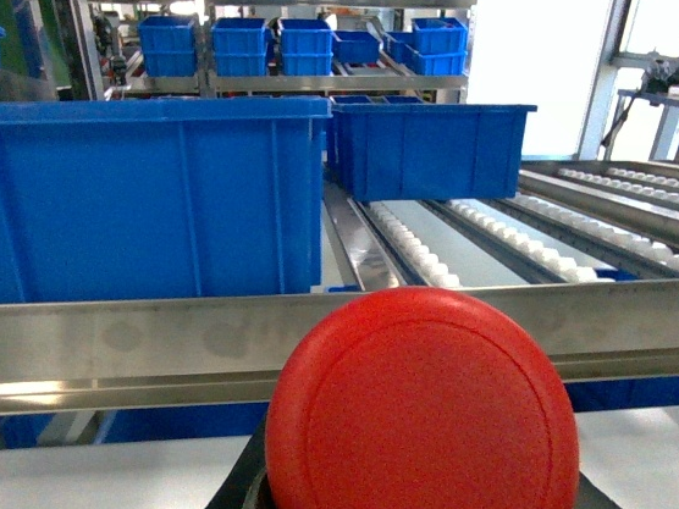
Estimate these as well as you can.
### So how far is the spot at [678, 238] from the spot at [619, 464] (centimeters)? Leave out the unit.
43

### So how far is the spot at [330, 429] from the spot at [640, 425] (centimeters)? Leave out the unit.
60

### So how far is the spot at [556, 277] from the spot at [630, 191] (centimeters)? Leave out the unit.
66

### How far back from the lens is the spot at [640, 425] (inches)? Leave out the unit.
21

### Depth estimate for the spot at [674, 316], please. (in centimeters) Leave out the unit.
44

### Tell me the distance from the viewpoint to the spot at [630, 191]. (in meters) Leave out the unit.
1.08

